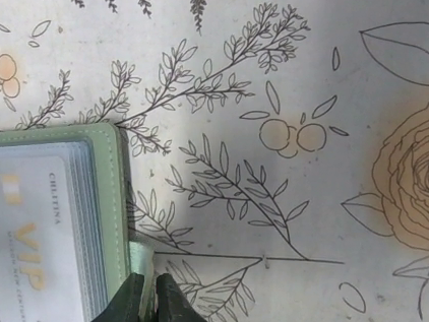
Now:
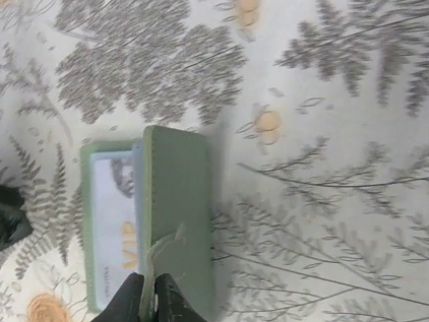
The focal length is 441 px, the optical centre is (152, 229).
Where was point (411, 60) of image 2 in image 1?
out of view
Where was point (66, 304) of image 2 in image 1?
out of view
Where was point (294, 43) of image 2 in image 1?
out of view
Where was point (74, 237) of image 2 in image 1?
out of view
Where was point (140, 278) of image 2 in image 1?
on the gripper
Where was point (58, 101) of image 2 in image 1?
out of view
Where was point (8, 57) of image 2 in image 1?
out of view
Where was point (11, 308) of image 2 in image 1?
out of view
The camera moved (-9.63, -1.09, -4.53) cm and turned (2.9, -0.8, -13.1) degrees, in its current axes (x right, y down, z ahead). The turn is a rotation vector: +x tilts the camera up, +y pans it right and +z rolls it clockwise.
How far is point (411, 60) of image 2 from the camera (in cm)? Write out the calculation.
In image 1: out of view, so can't triangulate
Depth ≈ 18.5 cm
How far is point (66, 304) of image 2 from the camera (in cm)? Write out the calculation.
In image 1: out of view, so can't triangulate
Depth ≈ 29.0 cm
